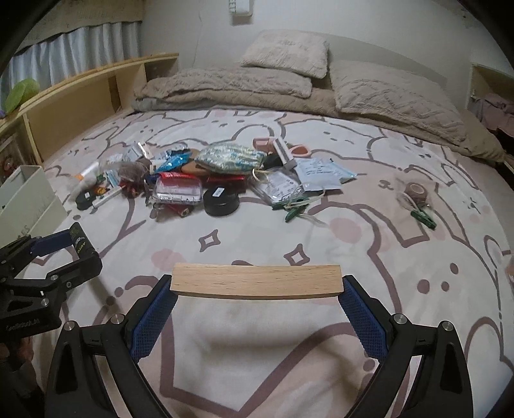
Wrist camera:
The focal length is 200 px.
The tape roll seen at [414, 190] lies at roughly 26.5cm from the camera.
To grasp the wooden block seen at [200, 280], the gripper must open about 1.8cm.
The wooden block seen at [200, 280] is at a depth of 10.1cm.
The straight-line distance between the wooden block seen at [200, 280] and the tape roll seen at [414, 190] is 35.4cm.
